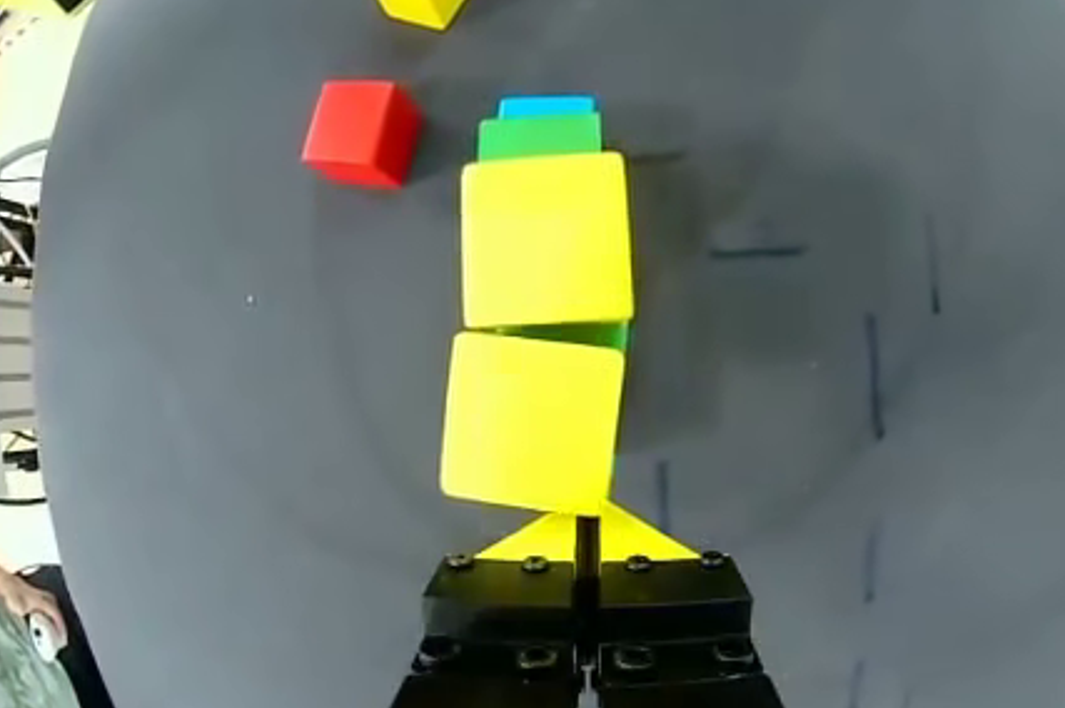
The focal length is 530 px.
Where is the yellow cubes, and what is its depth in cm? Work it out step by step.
Pixel: (547, 238)
Opposite edges: (544, 156), (548, 325)
Size in the image = √((548 - 544)² + (325 - 156)²) = 169 px
Real size ≈ 3.0 cm
Distance = focal length × real size / size in the image = 530 × 3.0 / 169 = 9.4 cm
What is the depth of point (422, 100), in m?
0.183
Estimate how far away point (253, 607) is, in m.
0.172
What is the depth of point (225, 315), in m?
0.179
